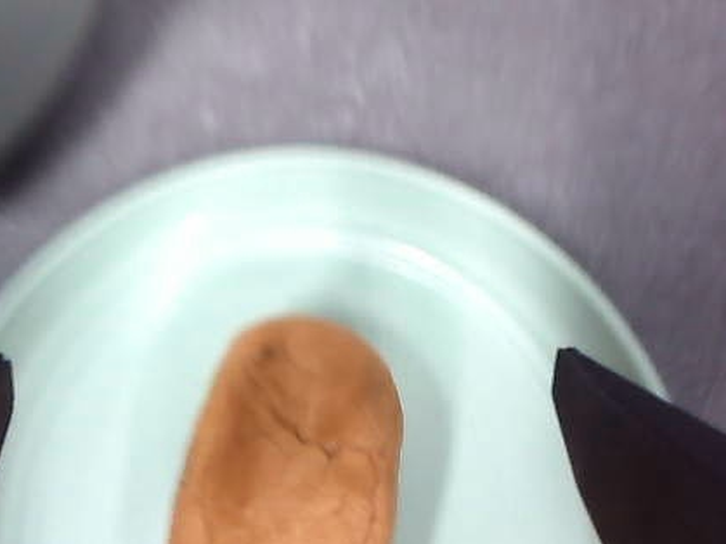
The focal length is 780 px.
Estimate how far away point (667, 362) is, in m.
0.223
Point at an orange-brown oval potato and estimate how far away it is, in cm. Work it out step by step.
Pixel: (286, 499)
Edge pixels: (188, 458), (397, 475)
Size in pixels = √((397 - 188)² + (475 - 458)²) = 210 px
Physical size ≈ 4.7 cm
Distance = focal length · physical size / size in pixels = 780 · 4.7 / 210 = 17.5 cm
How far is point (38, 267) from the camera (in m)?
0.234
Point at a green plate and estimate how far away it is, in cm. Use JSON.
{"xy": [116, 326], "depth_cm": 24.3}
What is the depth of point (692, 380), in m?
0.221
